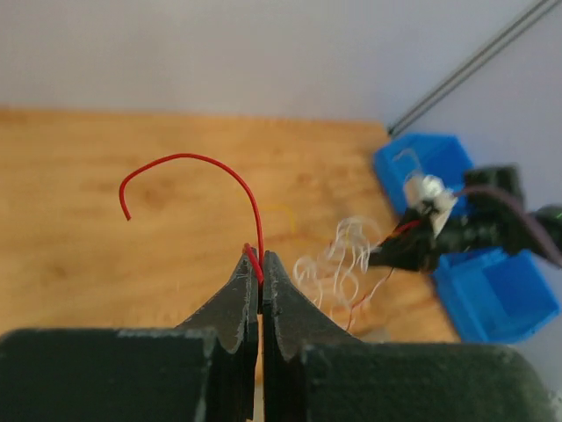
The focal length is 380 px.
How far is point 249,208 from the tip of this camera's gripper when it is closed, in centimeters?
48.7

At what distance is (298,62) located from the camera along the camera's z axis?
661 millimetres

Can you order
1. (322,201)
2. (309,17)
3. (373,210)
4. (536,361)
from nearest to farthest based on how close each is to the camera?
(309,17)
(322,201)
(373,210)
(536,361)

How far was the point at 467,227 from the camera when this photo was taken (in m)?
0.550

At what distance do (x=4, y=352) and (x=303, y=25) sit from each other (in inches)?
24.84

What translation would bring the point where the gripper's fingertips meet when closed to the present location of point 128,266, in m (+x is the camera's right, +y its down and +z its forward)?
(-0.187, 0.052, 0.326)

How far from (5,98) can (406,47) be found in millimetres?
687

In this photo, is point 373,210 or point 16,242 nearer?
point 16,242

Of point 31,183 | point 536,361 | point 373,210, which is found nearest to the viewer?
point 31,183

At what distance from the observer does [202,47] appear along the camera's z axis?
54.0 cm

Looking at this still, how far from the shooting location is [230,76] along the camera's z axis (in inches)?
24.46

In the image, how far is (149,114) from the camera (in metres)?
0.612

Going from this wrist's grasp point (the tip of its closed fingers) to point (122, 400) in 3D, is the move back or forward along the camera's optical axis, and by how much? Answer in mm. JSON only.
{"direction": "back", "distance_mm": 119}

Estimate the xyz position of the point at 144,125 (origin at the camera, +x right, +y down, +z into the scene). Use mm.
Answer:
(-219, -137, 597)

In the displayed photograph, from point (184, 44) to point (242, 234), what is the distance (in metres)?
0.289

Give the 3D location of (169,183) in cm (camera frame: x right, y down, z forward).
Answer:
(-16.9, -4.2, 57.1)

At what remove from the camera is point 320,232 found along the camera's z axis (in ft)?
2.289

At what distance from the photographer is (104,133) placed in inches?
21.61

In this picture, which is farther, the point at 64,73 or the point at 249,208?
the point at 249,208

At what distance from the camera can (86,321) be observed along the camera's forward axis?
419mm

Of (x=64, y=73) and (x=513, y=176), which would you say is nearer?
(x=64, y=73)

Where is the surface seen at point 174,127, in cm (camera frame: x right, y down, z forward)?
(-17.9, -13.9, 62.8)

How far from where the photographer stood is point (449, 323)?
771 millimetres

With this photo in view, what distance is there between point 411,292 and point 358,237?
150 mm

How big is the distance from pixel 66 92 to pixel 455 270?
2.432ft

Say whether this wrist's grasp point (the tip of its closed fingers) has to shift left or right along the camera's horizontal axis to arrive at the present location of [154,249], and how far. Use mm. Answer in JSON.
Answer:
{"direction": "left", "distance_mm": 164}

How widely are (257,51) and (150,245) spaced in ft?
1.114
